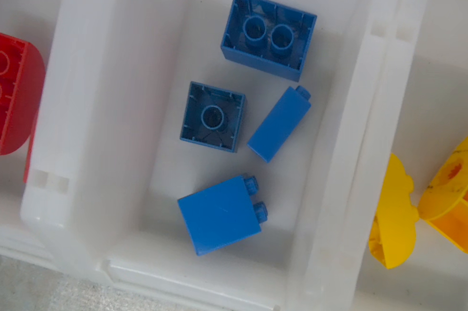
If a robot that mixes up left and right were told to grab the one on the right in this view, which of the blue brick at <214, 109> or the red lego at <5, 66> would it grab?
The red lego
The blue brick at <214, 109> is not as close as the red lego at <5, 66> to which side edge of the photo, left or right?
Left
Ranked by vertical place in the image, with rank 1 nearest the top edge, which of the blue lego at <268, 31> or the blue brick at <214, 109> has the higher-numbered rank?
The blue brick
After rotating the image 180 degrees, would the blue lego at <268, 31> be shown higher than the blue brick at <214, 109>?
No
